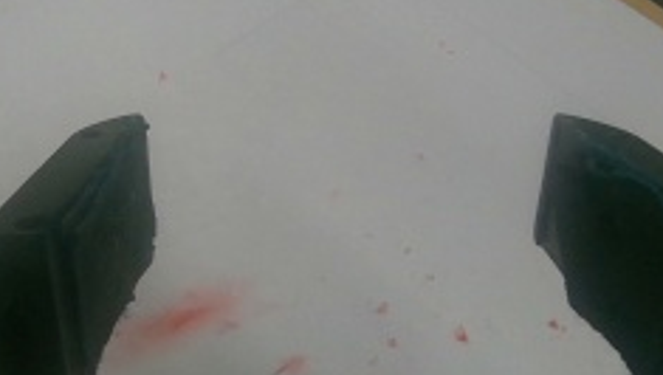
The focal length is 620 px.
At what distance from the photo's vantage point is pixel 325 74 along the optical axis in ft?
0.816

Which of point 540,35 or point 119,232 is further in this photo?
point 540,35

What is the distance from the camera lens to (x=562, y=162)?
0.094m

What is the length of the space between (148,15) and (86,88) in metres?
0.048

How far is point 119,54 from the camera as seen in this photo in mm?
210

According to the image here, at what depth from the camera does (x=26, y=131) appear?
17.7 centimetres

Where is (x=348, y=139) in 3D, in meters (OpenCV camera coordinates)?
(0.006, -0.018, 0.232)

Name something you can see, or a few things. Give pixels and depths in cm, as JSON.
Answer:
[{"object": "bench", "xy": [294, 12], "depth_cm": 26.6}]

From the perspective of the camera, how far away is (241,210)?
193mm

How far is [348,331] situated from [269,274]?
0.093ft

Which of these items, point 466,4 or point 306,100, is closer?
point 306,100

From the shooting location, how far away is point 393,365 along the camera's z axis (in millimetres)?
184

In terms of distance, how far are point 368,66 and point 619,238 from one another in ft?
0.629

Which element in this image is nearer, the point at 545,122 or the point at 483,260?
the point at 483,260

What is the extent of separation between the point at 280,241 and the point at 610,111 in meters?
0.216

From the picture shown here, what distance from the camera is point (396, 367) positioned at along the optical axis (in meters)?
0.183

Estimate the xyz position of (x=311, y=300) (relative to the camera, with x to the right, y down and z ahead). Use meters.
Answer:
(-0.006, 0.033, 0.185)

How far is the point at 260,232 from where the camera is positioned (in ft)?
0.627
